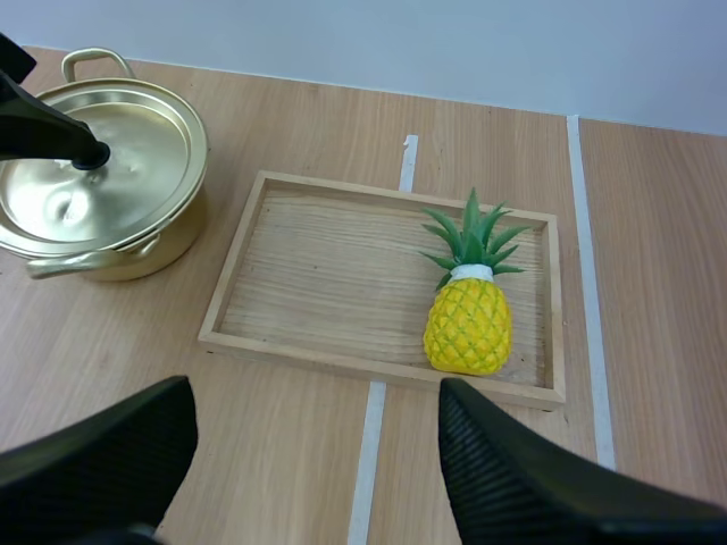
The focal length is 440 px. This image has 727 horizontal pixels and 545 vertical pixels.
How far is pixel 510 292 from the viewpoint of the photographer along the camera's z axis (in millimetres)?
353

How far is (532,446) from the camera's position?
0.252 ft

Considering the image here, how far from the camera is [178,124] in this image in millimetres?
346

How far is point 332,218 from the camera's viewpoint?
1.249 feet

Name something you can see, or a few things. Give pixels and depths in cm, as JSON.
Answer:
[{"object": "bumpy pineapple", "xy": [468, 329], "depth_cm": 27.7}]

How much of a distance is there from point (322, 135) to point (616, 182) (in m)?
0.29

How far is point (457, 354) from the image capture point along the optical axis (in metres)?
0.28

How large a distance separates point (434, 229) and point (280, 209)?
0.14 meters

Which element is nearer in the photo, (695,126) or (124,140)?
(124,140)

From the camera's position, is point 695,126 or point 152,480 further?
point 695,126

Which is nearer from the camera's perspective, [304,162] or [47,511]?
[47,511]

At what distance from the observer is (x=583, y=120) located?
1.495ft

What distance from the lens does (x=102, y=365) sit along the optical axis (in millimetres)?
325

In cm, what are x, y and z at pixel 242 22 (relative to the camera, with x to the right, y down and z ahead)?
(-12.0, -24.6, 42.1)

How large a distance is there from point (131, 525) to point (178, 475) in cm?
2.0

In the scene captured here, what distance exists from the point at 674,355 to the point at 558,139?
231mm

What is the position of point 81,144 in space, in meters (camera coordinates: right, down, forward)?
(-0.195, -0.091, 0.298)

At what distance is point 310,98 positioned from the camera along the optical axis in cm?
46.1
